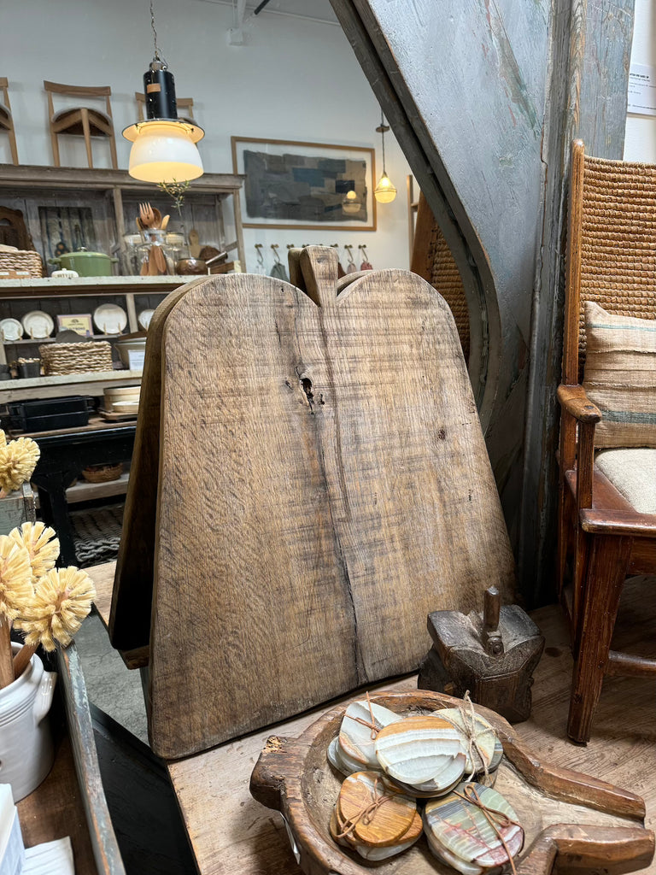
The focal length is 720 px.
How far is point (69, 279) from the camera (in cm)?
301.9
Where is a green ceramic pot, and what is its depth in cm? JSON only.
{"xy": [85, 262], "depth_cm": 315.9}
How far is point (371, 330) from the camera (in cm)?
119.3
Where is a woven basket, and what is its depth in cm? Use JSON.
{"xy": [76, 357], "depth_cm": 300.8}
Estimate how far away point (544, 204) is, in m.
1.387
